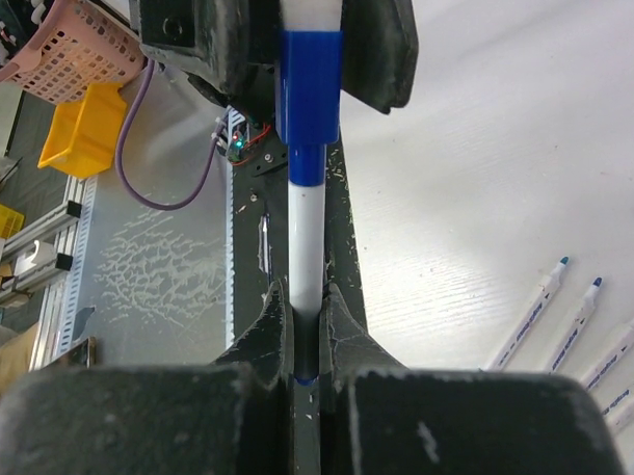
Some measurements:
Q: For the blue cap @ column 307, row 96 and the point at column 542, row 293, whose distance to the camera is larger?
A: Probably the point at column 542, row 293.
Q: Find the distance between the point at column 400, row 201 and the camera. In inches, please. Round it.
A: Close to 16 in.
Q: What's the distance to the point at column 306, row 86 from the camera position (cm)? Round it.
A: Around 8 cm.
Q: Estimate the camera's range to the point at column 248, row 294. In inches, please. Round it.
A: It's roughly 18 in from the lens.
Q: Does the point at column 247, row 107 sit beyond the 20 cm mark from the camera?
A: yep
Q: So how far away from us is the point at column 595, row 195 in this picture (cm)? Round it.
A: 31 cm, roughly.
